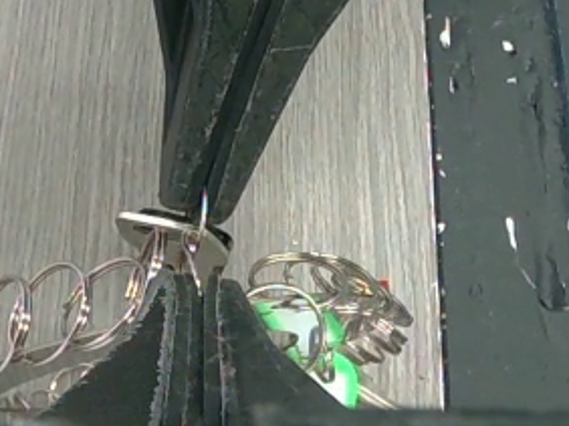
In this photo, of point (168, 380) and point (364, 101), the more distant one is point (364, 101).
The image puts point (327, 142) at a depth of 331 millimetres.
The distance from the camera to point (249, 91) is 143 millimetres.
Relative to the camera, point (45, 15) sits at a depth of 331 millimetres.
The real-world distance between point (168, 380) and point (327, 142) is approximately 245 millimetres.
